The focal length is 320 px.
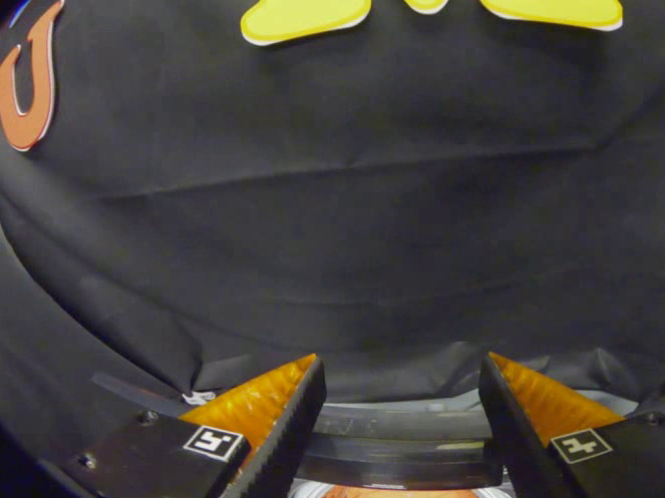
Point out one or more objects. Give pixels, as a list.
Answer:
- washer [402,458]

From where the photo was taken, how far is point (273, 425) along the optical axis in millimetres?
97

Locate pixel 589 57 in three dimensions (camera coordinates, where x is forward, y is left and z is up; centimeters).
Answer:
(19.5, -25.1, 23.6)

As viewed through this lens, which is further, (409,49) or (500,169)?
(500,169)

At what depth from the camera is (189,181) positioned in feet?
1.315

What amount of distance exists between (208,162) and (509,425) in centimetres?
41.2

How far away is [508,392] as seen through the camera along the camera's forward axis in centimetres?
10.2

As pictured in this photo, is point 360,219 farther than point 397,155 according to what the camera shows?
Yes

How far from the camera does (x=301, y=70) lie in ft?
0.900

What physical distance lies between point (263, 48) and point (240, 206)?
23.3 centimetres

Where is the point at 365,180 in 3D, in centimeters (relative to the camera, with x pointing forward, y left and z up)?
(36.5, -3.6, 9.0)

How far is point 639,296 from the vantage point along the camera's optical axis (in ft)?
1.491

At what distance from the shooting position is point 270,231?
17.64 inches

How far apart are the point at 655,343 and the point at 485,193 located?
70.2 centimetres

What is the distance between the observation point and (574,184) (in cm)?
32.6

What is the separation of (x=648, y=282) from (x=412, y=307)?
1.706ft

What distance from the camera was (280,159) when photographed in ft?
1.177

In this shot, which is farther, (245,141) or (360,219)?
(360,219)
